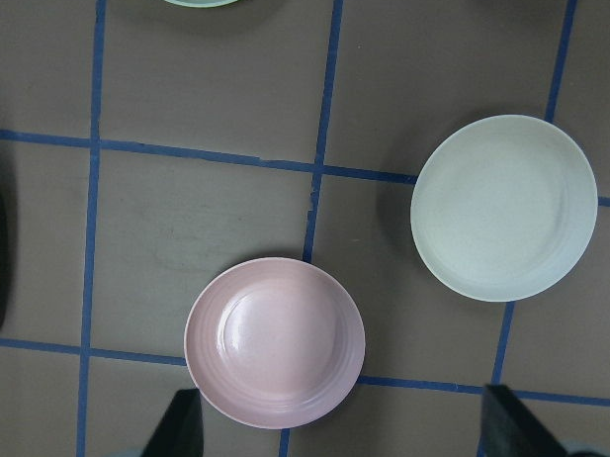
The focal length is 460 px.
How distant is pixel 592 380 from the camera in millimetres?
547

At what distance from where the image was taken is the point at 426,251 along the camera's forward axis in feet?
1.636

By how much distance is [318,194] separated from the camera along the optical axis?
0.507 m

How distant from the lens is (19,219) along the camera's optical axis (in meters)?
0.506

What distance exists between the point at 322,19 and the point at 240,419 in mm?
446

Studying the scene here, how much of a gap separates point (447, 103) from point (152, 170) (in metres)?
0.327

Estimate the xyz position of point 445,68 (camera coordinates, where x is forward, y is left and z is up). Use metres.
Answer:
(0.485, -0.149, 0.170)

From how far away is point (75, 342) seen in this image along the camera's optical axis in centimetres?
53.1

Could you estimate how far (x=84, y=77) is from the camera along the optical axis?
0.482 meters

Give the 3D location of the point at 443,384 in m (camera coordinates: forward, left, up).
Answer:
(0.545, -0.165, -0.186)

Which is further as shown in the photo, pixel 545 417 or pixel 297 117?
pixel 545 417

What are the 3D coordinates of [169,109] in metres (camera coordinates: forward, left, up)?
(0.489, 0.145, 0.127)

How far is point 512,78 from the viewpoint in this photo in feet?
1.601

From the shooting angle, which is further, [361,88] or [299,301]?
[299,301]

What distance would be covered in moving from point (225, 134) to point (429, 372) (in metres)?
0.363

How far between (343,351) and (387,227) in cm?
15.2

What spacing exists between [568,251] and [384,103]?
25.9 centimetres

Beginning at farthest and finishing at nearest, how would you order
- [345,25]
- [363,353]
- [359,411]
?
[359,411] → [363,353] → [345,25]

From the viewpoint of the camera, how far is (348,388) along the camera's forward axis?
52.0 cm

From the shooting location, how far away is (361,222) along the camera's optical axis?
1.681 ft

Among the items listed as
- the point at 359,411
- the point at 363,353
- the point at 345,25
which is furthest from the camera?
the point at 359,411

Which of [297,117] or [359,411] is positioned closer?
[297,117]

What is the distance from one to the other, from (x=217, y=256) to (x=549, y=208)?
37.3cm
